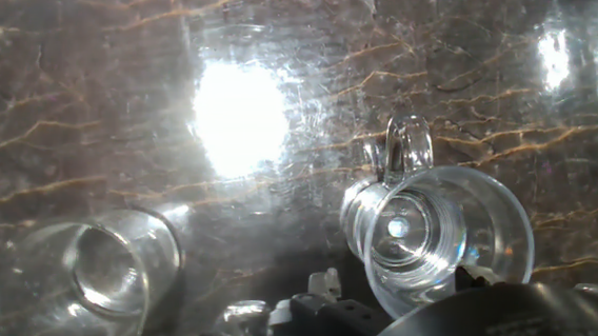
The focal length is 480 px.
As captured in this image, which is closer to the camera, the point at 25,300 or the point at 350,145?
the point at 25,300

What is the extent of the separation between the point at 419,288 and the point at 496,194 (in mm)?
101

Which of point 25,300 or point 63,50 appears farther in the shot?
point 63,50

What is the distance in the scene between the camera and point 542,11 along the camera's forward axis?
0.389m

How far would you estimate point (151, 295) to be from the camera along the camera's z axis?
0.289 metres

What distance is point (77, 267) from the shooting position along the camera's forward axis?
1.181 feet

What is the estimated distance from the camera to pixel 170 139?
37.0 centimetres

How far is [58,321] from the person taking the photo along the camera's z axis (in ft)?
0.983

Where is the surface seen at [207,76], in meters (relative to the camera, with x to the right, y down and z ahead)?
(-0.070, -0.071, 0.373)

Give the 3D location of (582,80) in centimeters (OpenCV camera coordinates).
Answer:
(23.5, -7.2, 39.0)

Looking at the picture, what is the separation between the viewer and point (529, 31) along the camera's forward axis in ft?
1.272

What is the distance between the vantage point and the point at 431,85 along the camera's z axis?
382mm

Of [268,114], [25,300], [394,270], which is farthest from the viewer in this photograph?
[268,114]

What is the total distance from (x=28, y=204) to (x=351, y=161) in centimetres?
24.5

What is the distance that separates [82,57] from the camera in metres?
0.368

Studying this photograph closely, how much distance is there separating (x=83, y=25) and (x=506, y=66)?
0.334 meters

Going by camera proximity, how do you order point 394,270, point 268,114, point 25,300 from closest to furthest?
1. point 25,300
2. point 394,270
3. point 268,114

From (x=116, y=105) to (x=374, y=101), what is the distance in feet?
0.653

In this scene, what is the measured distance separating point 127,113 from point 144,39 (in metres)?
0.058

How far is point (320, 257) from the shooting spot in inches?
14.76

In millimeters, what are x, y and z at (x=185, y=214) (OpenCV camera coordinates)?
(-87, 36, 370)

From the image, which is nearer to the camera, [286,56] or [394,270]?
[394,270]

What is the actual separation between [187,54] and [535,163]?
0.292m
